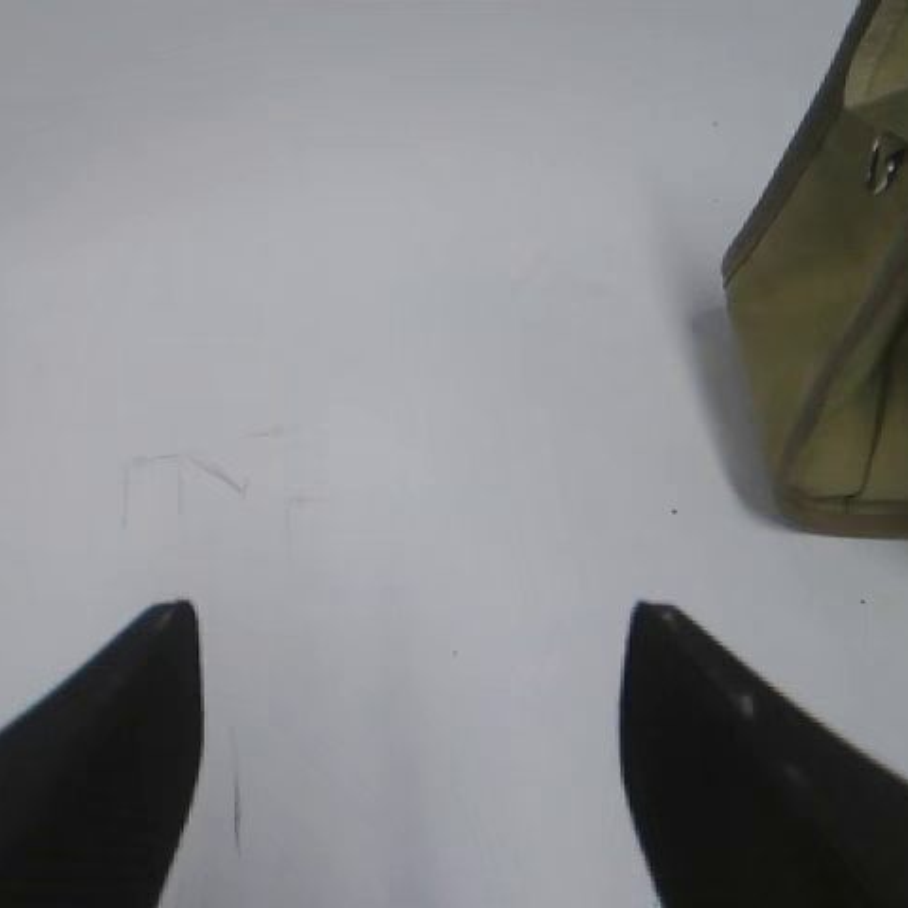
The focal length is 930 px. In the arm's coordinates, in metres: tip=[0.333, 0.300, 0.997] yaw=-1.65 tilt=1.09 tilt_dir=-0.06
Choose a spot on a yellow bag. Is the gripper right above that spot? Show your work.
Yellow bag: at (874, 320)
Going straight down, the gripper lands: below the image
Gap right in the image ~ 0.167 m
Gap up in the image ~ 0.199 m
Image right, in the arm's axes = (cos(yaw), sin(yaw)) = (cos(-1.65), sin(-1.65)) = (-0.079, -0.997)
Image up, in the arm's axes = (-sin(yaw), cos(yaw)) = (0.997, -0.079)
Move = gap right * image right + gap up * image up = 0.167 * (-0.079, -0.997) + 0.199 * (0.997, -0.079) = (0.185, -0.182) m
New position = tip + move = (0.333, 0.300) + (0.185, -0.182) = (0.518, 0.118) m
Distance to move = sqrt(0.185**2 + (-0.182)**2) = 0.260 m
Lined up (within 0.02 m)? 0.260 >= 0.02, so no
